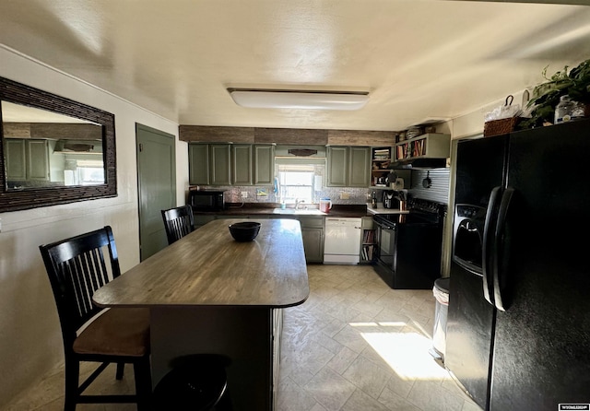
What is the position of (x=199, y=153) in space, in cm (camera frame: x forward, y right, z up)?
(430, -161, 88)

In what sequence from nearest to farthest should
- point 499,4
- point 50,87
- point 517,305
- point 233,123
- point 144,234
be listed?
point 499,4 → point 517,305 → point 50,87 → point 144,234 → point 233,123

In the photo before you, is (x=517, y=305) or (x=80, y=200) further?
(x=80, y=200)

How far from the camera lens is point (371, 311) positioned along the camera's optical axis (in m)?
2.78

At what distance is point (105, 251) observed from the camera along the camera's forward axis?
2.47 meters

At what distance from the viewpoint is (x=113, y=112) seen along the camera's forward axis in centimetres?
249

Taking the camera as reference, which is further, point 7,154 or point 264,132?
point 264,132

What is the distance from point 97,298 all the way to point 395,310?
2.72 m

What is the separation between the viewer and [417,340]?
2.28 m

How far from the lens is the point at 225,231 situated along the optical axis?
2.33m

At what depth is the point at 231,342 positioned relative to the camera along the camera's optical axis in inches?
46.1

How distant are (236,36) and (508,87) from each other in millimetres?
2168

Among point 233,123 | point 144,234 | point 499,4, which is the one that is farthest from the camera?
point 233,123

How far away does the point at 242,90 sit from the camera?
2195 mm

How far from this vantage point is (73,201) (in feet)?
6.63

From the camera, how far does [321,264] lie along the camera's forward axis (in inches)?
166

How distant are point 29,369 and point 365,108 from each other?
3.49m

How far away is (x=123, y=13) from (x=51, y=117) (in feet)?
3.91

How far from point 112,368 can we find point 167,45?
227 centimetres

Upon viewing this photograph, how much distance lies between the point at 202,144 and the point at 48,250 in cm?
327

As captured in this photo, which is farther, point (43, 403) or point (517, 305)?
point (43, 403)

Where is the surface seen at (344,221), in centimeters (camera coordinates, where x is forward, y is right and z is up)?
(408, 79, -26)

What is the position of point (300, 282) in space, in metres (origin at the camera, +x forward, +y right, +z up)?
(1.22, 0.03, -0.37)
